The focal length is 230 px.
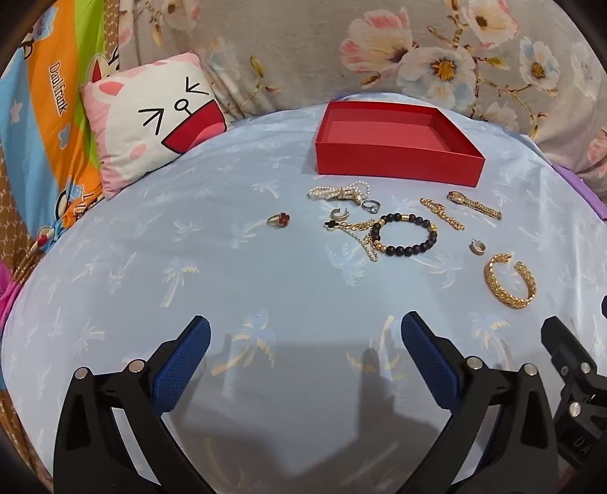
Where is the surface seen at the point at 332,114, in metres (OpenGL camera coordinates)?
(0.064, 0.288, -0.452)

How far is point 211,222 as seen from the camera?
0.821 feet

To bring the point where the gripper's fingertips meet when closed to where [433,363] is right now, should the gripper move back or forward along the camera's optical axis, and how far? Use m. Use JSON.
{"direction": "back", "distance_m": 0.058}

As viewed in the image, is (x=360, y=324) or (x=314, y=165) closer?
(x=360, y=324)

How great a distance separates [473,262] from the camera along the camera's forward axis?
0.172m

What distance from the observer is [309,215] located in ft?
0.795

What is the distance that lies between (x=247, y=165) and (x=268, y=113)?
12.56 inches

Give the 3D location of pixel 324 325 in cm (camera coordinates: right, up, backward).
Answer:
(1.4, -5.3, -14.9)

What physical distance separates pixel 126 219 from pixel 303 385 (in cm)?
35.0

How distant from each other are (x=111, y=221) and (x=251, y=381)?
35.9cm

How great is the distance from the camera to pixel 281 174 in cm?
32.3

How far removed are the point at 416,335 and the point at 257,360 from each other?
0.315 ft

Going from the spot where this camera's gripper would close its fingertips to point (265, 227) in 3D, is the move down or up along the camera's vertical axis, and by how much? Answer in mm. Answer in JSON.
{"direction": "up", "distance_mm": 54}

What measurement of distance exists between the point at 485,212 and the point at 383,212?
0.141 metres

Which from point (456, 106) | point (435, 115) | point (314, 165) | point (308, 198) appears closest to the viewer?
point (308, 198)

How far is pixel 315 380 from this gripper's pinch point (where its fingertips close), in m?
0.046

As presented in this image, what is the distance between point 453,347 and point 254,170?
0.348 meters

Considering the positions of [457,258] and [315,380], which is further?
[457,258]

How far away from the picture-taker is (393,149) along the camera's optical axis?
0.859 ft

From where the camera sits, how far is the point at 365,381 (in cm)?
11.8

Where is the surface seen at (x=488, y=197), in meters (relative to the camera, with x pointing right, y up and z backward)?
(0.262, 0.070, -0.249)

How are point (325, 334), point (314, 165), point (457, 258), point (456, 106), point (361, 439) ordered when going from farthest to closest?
1. point (456, 106)
2. point (314, 165)
3. point (457, 258)
4. point (325, 334)
5. point (361, 439)

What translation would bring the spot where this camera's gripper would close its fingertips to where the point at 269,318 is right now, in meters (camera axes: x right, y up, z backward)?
(-0.024, -0.015, -0.027)

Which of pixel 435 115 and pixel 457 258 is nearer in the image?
pixel 457 258

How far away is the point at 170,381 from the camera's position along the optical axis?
6.5 cm

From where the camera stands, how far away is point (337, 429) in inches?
3.84

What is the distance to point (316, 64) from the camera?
453 mm
